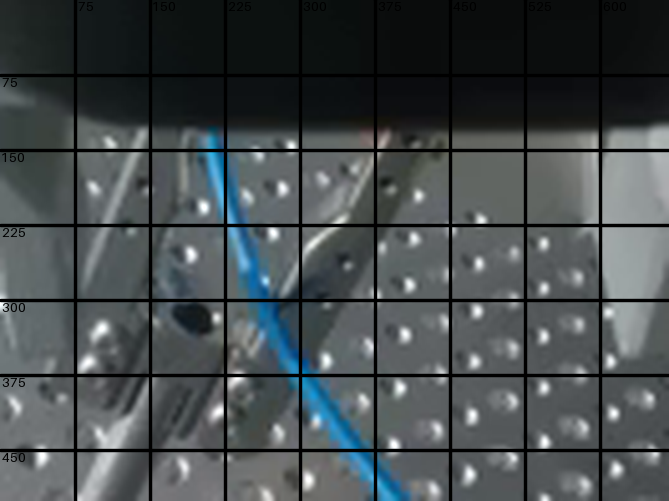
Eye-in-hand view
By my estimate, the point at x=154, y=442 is 21.2 centimetres from the camera.
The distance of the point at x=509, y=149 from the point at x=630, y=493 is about 12.9 centimetres.
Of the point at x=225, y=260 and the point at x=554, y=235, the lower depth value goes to the point at x=225, y=260.
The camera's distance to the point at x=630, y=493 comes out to 39.3 centimetres.
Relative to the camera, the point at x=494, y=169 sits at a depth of 47.1 centimetres.
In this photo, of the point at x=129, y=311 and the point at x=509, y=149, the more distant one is the point at x=509, y=149.
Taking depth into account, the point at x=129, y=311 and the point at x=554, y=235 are 27.8 centimetres apart.
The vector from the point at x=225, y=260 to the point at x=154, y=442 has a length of 18.6 centimetres.
